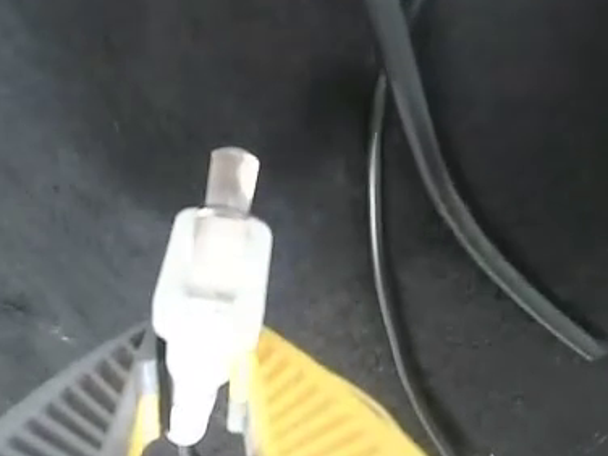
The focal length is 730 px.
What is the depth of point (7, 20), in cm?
10.8
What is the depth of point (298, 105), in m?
0.120
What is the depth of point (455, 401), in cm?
16.5
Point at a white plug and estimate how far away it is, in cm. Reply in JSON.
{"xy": [212, 283], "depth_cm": 10.5}
